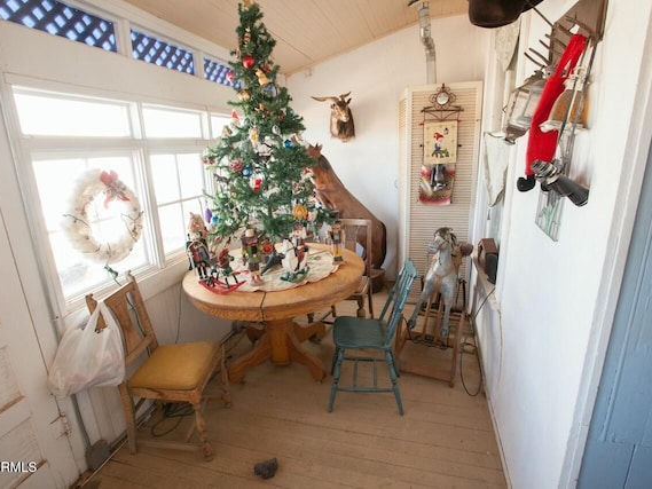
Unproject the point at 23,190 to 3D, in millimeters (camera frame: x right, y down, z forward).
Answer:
(-1316, -234, 1494)

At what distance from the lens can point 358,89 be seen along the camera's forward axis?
384 centimetres

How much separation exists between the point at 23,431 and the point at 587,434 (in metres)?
2.18

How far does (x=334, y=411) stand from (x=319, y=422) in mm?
118

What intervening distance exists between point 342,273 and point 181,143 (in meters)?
1.51

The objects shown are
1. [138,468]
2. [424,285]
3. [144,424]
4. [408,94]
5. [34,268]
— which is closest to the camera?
[34,268]

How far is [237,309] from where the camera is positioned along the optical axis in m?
1.95

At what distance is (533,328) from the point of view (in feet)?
4.73

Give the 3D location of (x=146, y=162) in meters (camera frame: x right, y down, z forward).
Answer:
(-1.14, -0.52, 2.19)

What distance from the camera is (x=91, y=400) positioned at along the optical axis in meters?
1.82

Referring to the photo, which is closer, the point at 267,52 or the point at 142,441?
the point at 142,441

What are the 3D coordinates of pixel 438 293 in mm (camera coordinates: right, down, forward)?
(860, 378, 2671)

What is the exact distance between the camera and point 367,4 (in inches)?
109

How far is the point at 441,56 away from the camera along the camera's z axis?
346cm

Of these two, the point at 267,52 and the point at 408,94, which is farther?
the point at 408,94

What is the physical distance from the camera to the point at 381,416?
6.93 feet

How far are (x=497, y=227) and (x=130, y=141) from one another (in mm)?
2614

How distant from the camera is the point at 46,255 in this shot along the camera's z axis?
5.23ft

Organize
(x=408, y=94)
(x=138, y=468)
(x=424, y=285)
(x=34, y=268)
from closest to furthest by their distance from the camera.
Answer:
(x=34, y=268)
(x=138, y=468)
(x=424, y=285)
(x=408, y=94)

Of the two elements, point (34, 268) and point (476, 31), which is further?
point (476, 31)

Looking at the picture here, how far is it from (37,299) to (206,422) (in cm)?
117

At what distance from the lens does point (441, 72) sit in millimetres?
3502

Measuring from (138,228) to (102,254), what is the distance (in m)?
0.26
